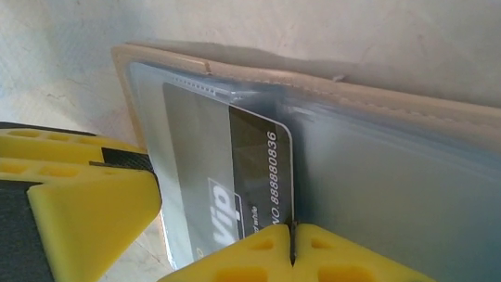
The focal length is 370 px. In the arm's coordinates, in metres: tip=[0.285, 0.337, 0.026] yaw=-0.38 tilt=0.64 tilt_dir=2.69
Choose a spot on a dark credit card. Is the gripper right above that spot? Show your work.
Dark credit card: at (258, 172)
Going straight down, the gripper lands at: (321, 216)
Error right in the image ≈ -0.017 m
Error up in the image ≈ 0.013 m
Image right, in the arm's axes = (cos(yaw), sin(yaw)) = (cos(-0.38), sin(-0.38)) = (0.929, -0.371)
Image up, in the arm's axes = (-sin(yaw), cos(yaw)) = (0.371, 0.929)
Move = error right * image right + error up * image up = -0.017 * (0.929, -0.371) + 0.013 * (0.371, 0.929) = (-0.011, 0.018) m
Goal = tip + move = (0.285, 0.337) + (-0.011, 0.018) = (0.274, 0.355) m
Length of the move = sqrt((-0.011)^2 + 0.018^2) = 0.021 m
Lined up (within 0.02 m)? 0.021 >= 0.02, so no
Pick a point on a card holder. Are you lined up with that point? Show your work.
Card holder: at (441, 112)
Going straight down, the gripper lands at: (321, 216)
Error right in the image ≈ 0.027 m
Error up in the image ≈ 0.039 m
Image right, in the arm's axes = (cos(yaw), sin(yaw)) = (cos(-0.38), sin(-0.38)) = (0.929, -0.371)
Image up, in the arm's axes = (-sin(yaw), cos(yaw)) = (0.371, 0.929)
Move = error right * image right + error up * image up = 0.027 * (0.929, -0.371) + 0.039 * (0.371, 0.929) = (0.040, 0.026) m
Goal = tip + move = (0.285, 0.337) + (0.040, 0.026) = (0.325, 0.363) m
Length of the move = sqrt(0.040^2 + 0.026^2) = 0.048 m
Lined up (within 0.02 m)? 0.048 >= 0.02, so no
